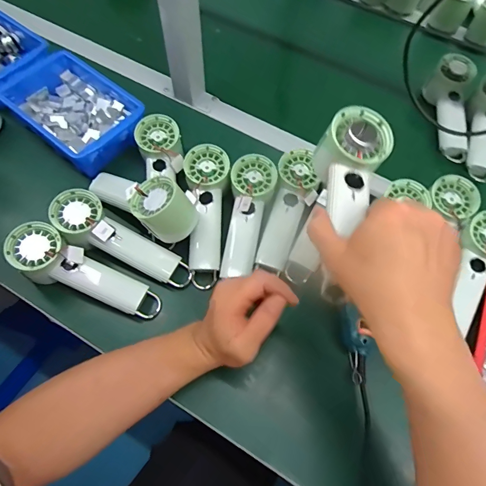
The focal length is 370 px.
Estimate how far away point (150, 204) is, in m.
0.457
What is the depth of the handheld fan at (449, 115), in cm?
63.3
